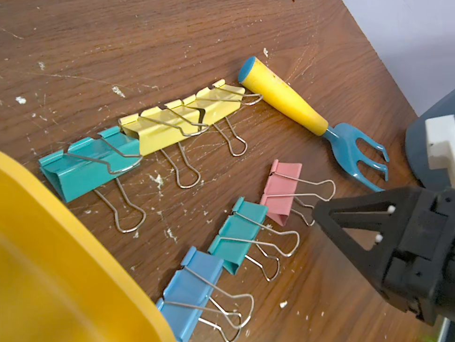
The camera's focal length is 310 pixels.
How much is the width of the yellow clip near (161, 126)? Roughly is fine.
3 cm
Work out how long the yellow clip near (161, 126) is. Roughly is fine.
5 cm
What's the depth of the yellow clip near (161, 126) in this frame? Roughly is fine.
22 cm
